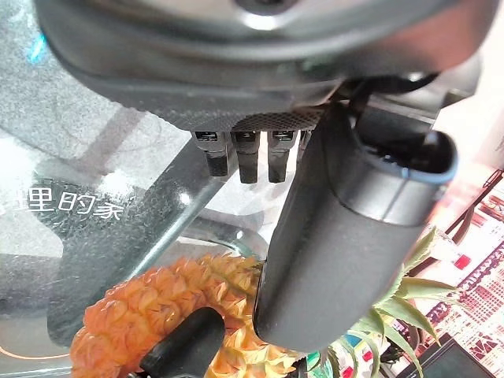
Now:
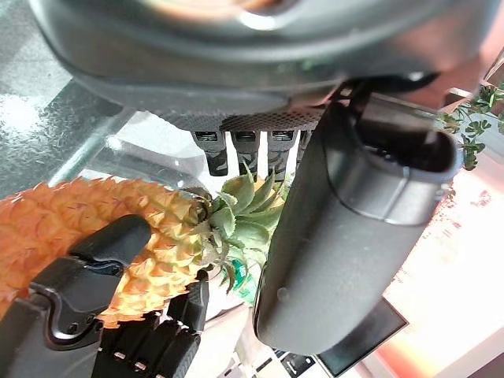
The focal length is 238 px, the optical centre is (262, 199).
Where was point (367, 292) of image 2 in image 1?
on the gripper
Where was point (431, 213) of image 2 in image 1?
on the gripper
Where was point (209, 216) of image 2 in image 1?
hidden
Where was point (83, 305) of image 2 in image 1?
out of view
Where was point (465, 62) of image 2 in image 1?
on the gripper
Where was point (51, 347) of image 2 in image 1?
out of view
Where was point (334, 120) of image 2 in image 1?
on the gripper
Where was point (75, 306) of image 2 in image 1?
out of view
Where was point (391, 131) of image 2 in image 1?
on the gripper
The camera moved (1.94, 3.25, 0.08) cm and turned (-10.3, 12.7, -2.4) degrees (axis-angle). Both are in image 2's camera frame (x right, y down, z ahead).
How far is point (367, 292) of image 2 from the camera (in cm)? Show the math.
Same point in image 1: it moves with the camera, so can't triangulate
Depth ≈ 6.7 cm
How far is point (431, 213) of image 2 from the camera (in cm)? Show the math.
Same point in image 1: it moves with the camera, so can't triangulate
Depth ≈ 5.3 cm
